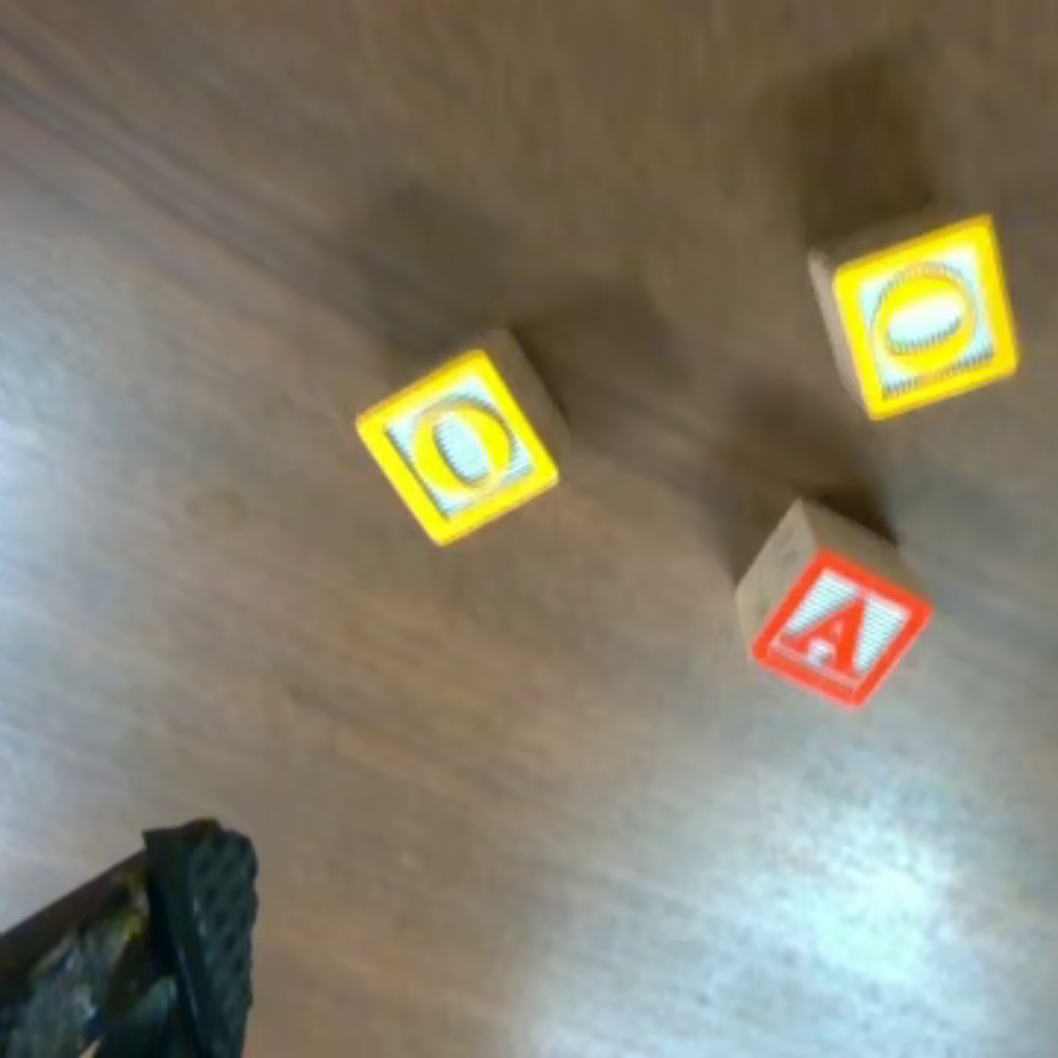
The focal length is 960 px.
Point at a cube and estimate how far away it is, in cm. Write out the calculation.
Position in the image: (830, 598)
Edges: (755, 559), (904, 653)
Apparent size = sqrt((904 - 755)**2 + (653 - 559)**2) = 176 px
Actual size ~ 4.0 cm
Depth = focal length * actual size / apparent size = 960 * 4.0 / 176 = 21.8 cm
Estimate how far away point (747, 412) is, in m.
0.22
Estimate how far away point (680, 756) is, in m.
0.26
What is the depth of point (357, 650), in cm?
24.1
